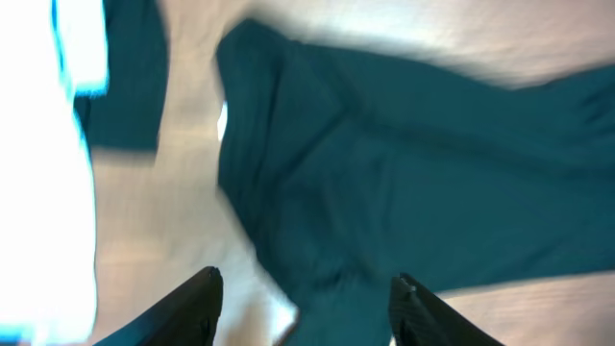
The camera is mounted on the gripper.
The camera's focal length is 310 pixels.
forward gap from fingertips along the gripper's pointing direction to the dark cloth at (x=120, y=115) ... 30 cm
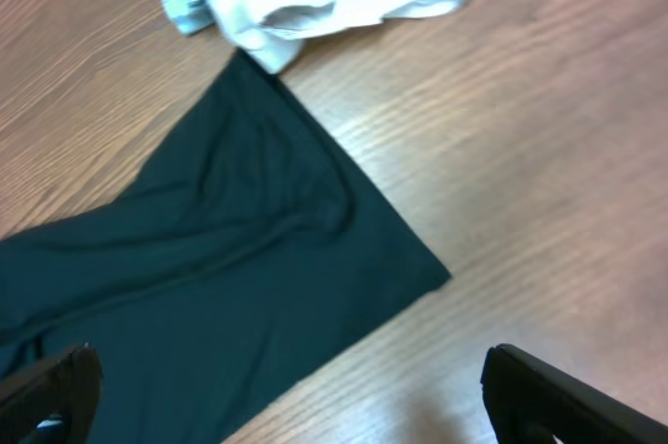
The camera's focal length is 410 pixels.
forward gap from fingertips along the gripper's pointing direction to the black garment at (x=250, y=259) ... 29 cm
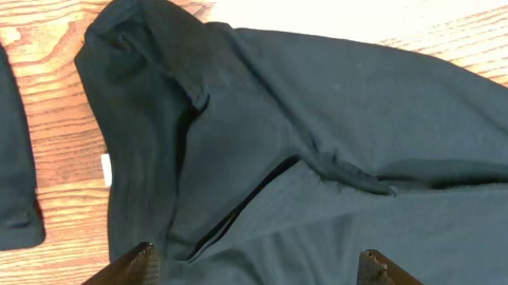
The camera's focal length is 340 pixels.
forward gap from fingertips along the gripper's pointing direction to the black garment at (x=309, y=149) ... 19 cm
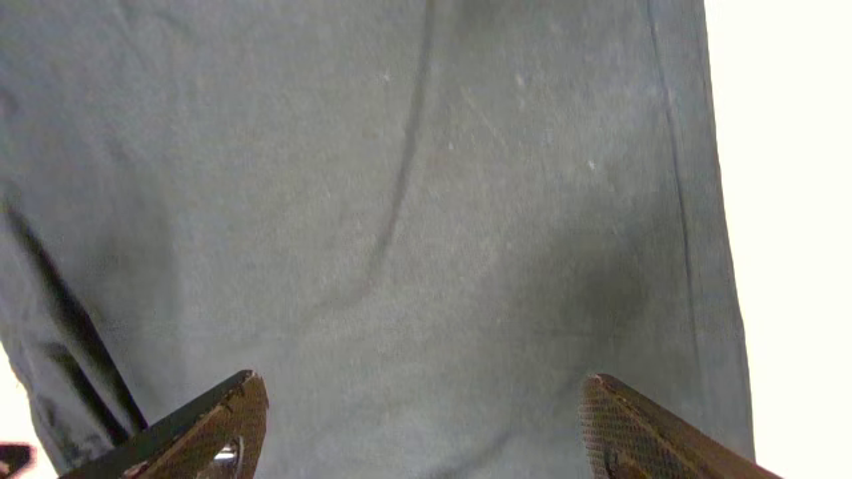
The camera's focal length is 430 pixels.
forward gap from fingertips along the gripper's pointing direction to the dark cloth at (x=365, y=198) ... 19 cm
